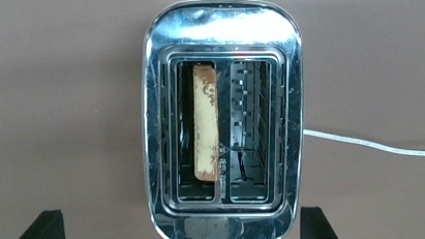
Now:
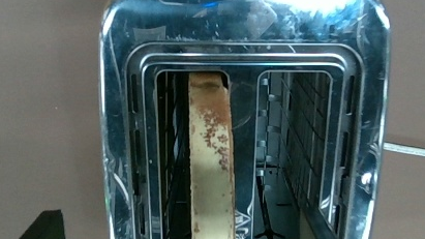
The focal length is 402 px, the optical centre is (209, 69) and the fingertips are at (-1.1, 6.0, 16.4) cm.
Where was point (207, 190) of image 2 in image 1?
[203, 116]
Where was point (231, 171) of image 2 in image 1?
[216, 106]
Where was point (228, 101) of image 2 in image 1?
[214, 74]
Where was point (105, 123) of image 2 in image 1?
[146, 92]
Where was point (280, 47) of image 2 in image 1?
[242, 47]
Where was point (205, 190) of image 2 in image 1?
[202, 116]
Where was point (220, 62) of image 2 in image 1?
[210, 56]
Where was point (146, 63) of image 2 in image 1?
[170, 57]
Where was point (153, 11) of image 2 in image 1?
[175, 28]
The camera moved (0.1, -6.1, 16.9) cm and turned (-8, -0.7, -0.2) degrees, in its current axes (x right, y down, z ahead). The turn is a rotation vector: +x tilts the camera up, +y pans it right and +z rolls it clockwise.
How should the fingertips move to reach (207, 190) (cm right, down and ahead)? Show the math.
Same point in image 1: (203, 116)
Lens distortion: small
With the camera's turn undone = (203, 116) rotated by (8, 0.7, 0.2) degrees = (208, 60)
Shift in y = 60 - 190 = -130 px
Pixels from centre = 60 - 69 = -9 px
Depth = (focal length * move down - pixels from centre * move ahead) / shift = (402 * (-6.1) - (-9) * 16.9) / (-130) = (-2452.2 - (-152.1)) / (-130) = -2300.1 / (-130) = 17.7 cm
Right of the camera = (x - centre x) * depth / focal length = (207 - 209) * 17.7 / 402 = -0.1 cm
Down from the camera = (y - centre y) * depth / focal length = (190 - 69) * 17.7 / 402 = 5.3 cm
Offset = (right, down, depth) - fingertips = (-0.1, 5.3, 17.7) - (-1.1, 6.0, 16.4) = (1.0, -0.7, 1.3) cm
Would the fingertips close on that exact spot? maybe
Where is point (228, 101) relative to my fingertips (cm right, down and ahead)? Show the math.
Same point in image 1: (214, 74)
Lens distortion: small
With the camera's turn undone = (214, 74) rotated by (8, 0.7, 0.2) degrees = (219, 18)
Shift in y = 18 - 101 = -83 px
Pixels from centre = 18 - 69 = -51 px
Depth = (focal length * move down - pixels from centre * move ahead) / shift = (402 * (-6.1) - (-51) * 16.9) / (-83) = (-2452.2 - (-861.9)) / (-83) = -1590.3 / (-83) = 19.2 cm
Right of the camera = (x - centre x) * depth / focal length = (228 - 209) * 19.2 / 402 = 0.9 cm
Down from the camera = (y - centre y) * depth / focal length = (101 - 69) * 19.2 / 402 = 1.5 cm
Offset = (right, down, depth) - fingertips = (0.9, 1.5, 19.2) - (-1.1, 6.0, 16.4) = (2.0, -4.5, 2.8) cm
Would the fingertips close on that exact spot? no
